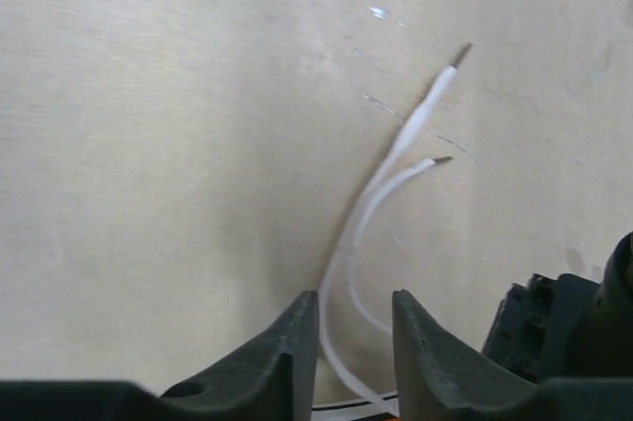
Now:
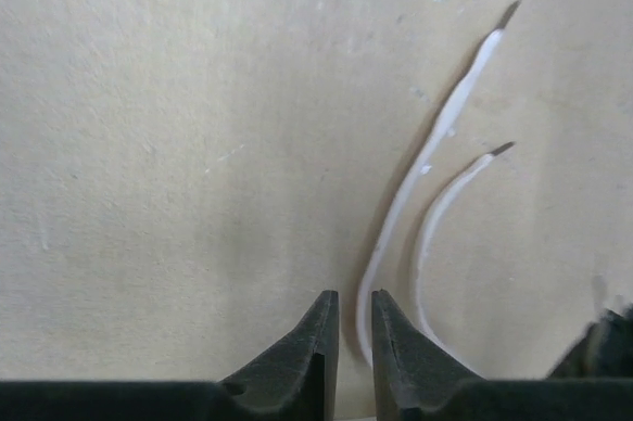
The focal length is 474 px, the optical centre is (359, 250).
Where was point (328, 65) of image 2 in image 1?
[287, 85]
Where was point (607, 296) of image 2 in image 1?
[584, 267]
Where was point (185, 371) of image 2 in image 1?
[190, 363]
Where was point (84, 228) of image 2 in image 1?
[91, 244]
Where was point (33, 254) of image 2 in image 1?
[51, 270]
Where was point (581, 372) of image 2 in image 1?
moved
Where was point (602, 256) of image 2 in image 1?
[571, 230]
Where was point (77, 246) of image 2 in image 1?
[87, 260]
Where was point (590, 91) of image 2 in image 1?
[534, 80]
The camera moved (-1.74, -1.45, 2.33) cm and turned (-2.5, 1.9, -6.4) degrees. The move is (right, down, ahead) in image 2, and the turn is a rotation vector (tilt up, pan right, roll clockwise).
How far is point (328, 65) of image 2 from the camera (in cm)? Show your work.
Same point in image 1: (287, 85)
Lens distortion: small
Corrected for the turn = (287, 85) rotated by (2.5, -1.9, 6.4) degrees = (290, 52)
Disparity in x = 290 - 328 = -38 px
Pixels from centre = 290 - 359 = -69 px
Depth = (focal length * move right - pixels from centre * move ahead) / disparity = (474 * (-1.74) - (-69) * 2.33) / (-38) = (-824.76 - (-160.77)) / (-38) = -663.99 / (-38) = 17.5 cm
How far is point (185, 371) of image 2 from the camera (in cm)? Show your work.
Same point in image 1: (190, 363)
Lens distortion: small
Corrected for the turn = (190, 363) rotated by (2.5, -1.9, 6.4) degrees = (163, 322)
Disparity in y = 322 - 371 = -49 px
Pixels from centre = 322 - 250 = 72 px
Depth = (focal length * move down - pixels from centre * move ahead) / disparity = (474 * (-1.45) - 72 * 2.33) / (-49) = (-687.3 - 167.76) / (-49) = -855.06 / (-49) = 17.5 cm
